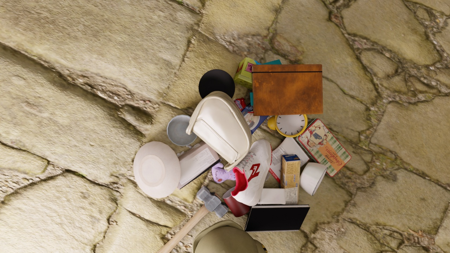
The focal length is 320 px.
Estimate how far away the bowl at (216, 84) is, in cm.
110.7
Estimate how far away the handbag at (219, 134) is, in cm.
105.8
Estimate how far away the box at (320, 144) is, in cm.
118.3
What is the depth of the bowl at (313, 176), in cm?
114.1
